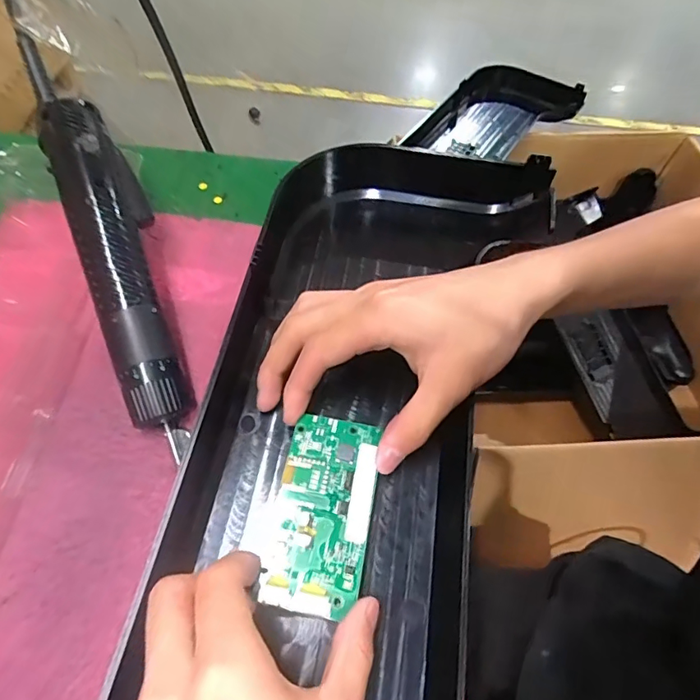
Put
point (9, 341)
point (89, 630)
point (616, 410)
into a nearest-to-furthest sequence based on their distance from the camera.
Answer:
point (89, 630)
point (9, 341)
point (616, 410)

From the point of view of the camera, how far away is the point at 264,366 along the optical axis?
0.895 ft

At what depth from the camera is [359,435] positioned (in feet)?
0.877

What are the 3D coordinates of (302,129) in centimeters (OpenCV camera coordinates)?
(-16.3, -76.0, 170.1)

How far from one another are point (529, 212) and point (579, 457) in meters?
0.301

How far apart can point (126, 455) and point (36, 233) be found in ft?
0.634

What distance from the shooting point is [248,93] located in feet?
5.592

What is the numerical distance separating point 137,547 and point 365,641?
0.402ft

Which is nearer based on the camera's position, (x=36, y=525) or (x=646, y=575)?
(x=36, y=525)

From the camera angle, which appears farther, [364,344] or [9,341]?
[9,341]

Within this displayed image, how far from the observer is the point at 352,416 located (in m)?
0.287

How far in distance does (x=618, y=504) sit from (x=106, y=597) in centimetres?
53.4

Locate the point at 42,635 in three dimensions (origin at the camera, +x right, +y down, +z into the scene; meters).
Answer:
(-0.143, 0.132, 0.229)

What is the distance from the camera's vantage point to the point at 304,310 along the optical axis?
10.79 inches

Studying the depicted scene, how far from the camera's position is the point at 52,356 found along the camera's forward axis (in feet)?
0.988

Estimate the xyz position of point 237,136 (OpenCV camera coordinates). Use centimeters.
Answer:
(-38.4, -72.9, 169.0)

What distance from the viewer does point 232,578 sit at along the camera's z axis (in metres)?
0.194

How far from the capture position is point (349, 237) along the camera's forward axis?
0.368 m

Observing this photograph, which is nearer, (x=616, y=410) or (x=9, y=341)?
(x=9, y=341)

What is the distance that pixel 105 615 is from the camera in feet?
0.764

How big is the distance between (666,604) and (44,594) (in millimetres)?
415

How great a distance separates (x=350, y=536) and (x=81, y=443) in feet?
0.524

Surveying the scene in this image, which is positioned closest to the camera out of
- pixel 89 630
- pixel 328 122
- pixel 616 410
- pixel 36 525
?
pixel 89 630
